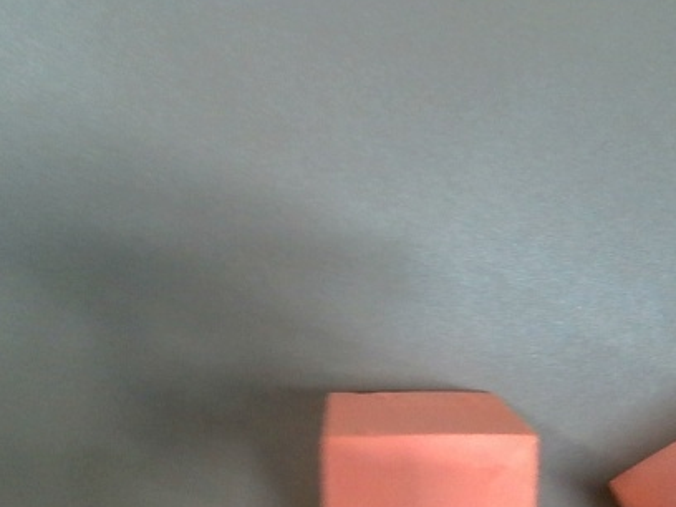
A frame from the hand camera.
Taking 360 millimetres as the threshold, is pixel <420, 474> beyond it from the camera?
No
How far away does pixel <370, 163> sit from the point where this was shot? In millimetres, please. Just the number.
239
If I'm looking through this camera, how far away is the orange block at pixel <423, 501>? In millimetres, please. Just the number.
179
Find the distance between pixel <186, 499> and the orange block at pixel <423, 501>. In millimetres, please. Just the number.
104
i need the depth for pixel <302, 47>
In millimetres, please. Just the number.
240
